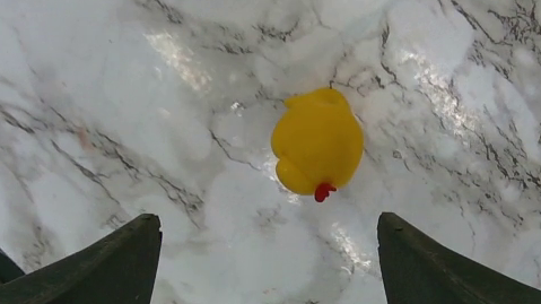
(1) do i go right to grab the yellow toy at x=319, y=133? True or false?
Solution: true
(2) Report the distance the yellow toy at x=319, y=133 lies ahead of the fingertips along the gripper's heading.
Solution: 3.8cm
